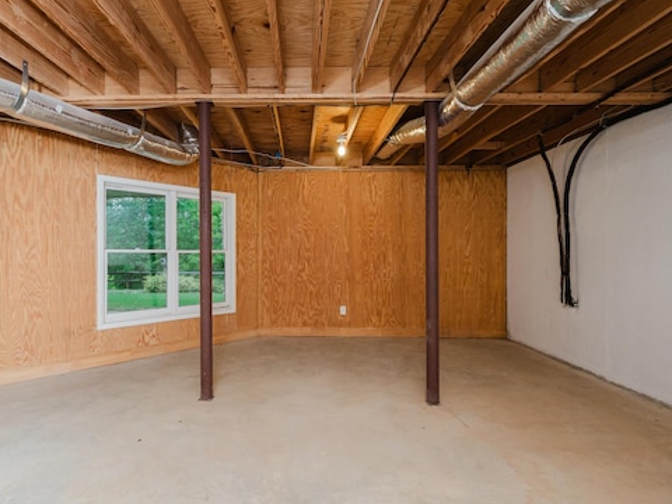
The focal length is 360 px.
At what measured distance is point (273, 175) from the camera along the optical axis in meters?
5.07

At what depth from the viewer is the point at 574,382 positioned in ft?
12.1

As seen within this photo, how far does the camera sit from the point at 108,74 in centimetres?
262

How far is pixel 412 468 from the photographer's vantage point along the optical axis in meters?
2.13

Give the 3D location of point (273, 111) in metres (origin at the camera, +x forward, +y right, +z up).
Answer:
(3.36, -0.61, 1.34)

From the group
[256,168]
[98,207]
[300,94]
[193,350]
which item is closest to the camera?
[300,94]

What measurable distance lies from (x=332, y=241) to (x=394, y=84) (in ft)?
8.59

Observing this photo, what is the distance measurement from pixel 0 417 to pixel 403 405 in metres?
2.98

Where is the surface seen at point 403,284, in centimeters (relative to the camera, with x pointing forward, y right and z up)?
(527, 91, -45)

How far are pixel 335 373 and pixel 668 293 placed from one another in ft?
9.08

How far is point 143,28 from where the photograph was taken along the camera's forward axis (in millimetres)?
2209

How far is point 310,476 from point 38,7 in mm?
3043

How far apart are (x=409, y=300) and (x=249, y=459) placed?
355 cm

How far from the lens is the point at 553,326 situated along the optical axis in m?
4.52

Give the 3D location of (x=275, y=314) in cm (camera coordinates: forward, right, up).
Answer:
(509, -89, -87)

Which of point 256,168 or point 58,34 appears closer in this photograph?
point 58,34

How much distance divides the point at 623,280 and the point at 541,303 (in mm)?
1217

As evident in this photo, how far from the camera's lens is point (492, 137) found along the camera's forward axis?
166 inches

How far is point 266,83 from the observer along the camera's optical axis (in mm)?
2834

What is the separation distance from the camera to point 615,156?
3623 mm

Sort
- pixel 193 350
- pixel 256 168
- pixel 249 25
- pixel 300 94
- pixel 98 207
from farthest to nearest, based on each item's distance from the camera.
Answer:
1. pixel 256 168
2. pixel 193 350
3. pixel 98 207
4. pixel 300 94
5. pixel 249 25

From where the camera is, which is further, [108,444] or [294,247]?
[294,247]

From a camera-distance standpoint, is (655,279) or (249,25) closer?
(249,25)
